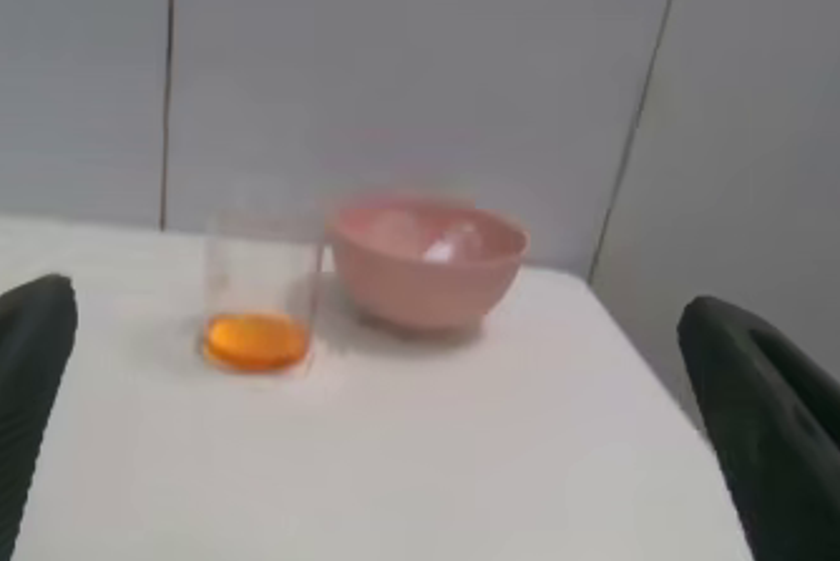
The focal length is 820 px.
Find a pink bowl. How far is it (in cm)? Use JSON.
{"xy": [428, 280], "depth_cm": 54.3}
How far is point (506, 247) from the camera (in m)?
0.616
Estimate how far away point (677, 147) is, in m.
0.715
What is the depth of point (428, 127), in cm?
70.3
